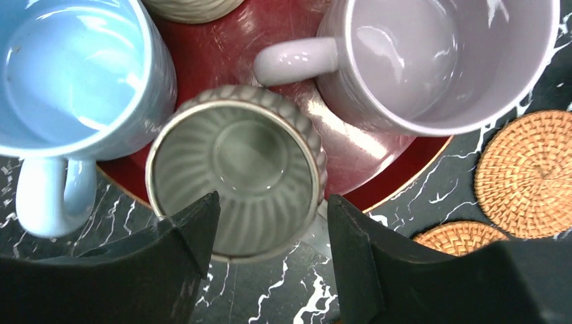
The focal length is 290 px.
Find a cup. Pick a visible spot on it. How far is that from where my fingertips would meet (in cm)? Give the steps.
Where the fingertips would meet: pixel (271, 199), depth ~ 14.9 cm
Cup: pixel (421, 65), depth ~ 19.8 cm
Ahead = object depth - fingertip depth = 19.8 - 14.9 = 4.9 cm
Right of the fingertips ~ 10.0 cm
Down from the fingertips ~ -8.5 cm
Distance = sqrt(ahead**2 + right**2 + down**2) = sqrt(4.9**2 + 10.0**2 + (-8.5)**2) = 14.0 cm
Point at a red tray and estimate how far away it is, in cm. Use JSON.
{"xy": [215, 47], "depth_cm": 20.4}
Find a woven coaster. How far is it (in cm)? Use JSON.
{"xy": [523, 177], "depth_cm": 22.0}
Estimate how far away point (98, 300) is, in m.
0.05
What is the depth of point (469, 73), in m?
0.16
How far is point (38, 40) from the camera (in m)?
0.18
